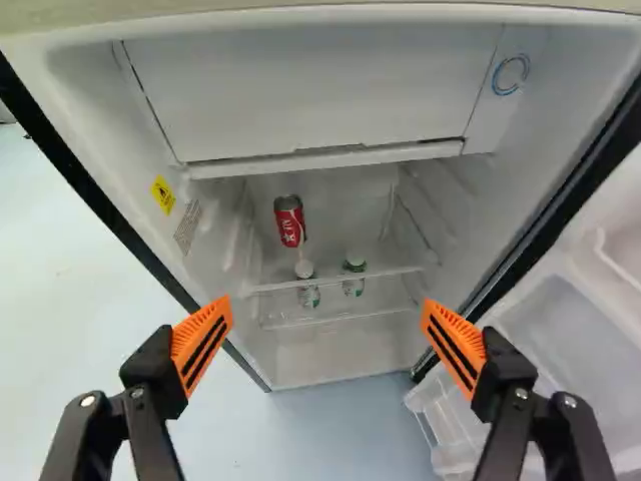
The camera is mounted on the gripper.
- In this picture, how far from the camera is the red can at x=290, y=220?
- 47.3cm.
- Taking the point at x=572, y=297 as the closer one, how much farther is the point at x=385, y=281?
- 43.3cm.
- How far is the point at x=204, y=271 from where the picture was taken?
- 31.8cm.
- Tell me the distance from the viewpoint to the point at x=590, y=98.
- 19.5cm.
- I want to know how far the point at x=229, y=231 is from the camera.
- 42.1cm.
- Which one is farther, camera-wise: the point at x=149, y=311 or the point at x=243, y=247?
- The point at x=149, y=311.
